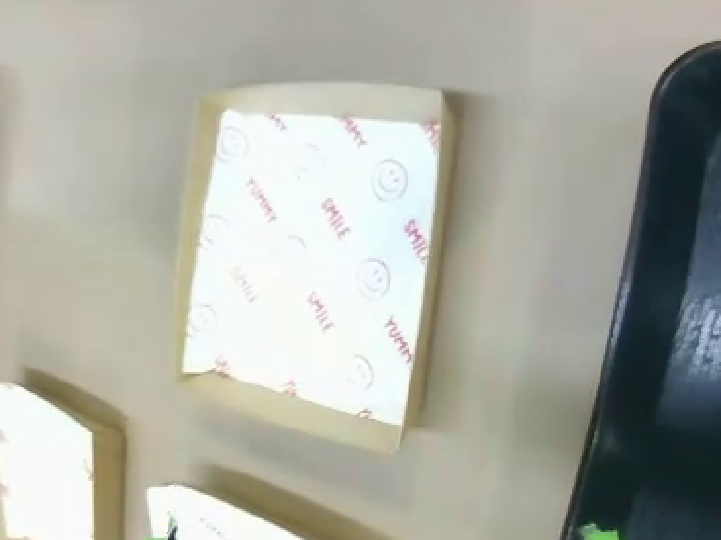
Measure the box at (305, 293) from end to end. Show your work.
Real span ≈ 16.0 cm
Endpoints: (291, 427), (329, 85)
Span in the image = √((329 − 291)² + (427 − 85)²) = 344 px
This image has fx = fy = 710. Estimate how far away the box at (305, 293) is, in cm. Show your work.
Depth = focal length × real span ÷ span in the image = 710 × 16.0 ÷ 344 = 33.0 cm
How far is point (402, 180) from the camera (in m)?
0.30
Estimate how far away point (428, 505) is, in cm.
30.9
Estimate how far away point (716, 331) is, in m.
0.23
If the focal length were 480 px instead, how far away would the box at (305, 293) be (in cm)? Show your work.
Depth = focal length × real span ÷ span in the image = 480 × 16.0 ÷ 344 = 22.3 cm
